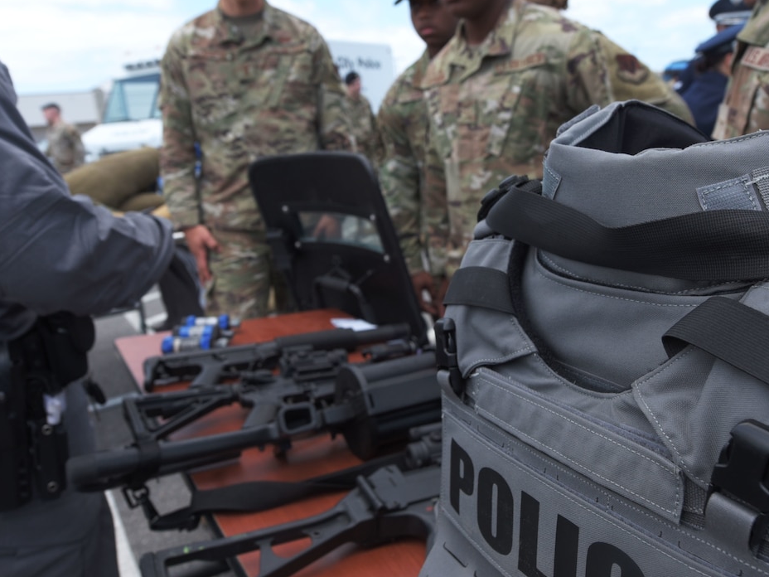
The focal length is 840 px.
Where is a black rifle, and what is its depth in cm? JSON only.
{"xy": [270, 404], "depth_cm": 131.1}
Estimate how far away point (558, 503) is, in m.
0.661
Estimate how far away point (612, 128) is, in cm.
79.4
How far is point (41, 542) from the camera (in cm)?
113.4
